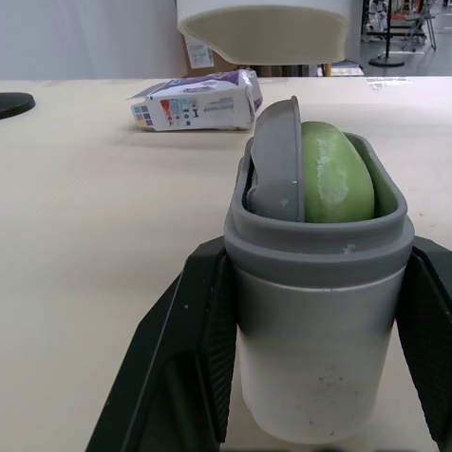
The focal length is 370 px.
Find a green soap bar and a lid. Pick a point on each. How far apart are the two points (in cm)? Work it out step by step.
Green soap bar: pixel (335, 175), depth ≈ 8.1 cm
Lid: pixel (262, 25), depth ≈ 8.9 cm
Gap across the image ≈ 4.1 cm
Depth gap = 8.9 − 8.1 = 0.8 cm
Straight-line distance = √(gap across the image² + depth gap²) = √(4.1² + 0.8²) = 4.2 cm
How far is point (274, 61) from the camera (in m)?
0.106
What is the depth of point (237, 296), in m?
0.083
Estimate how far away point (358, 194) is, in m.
0.081
